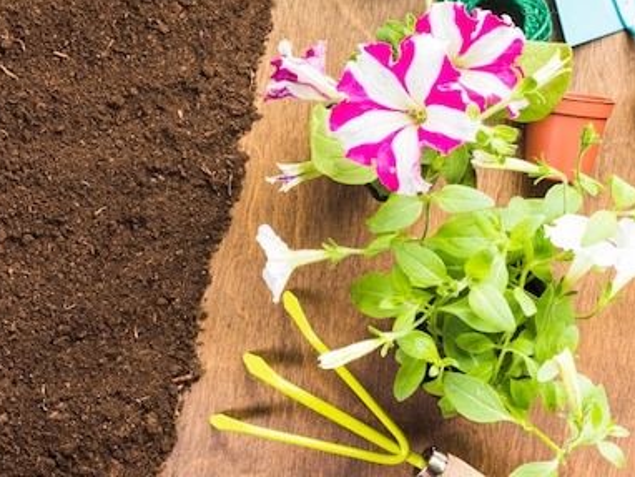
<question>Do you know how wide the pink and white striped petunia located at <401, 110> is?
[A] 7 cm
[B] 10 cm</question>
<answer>[A] 7 cm</answer>
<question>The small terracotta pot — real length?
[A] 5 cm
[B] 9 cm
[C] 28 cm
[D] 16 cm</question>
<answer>[A] 5 cm</answer>
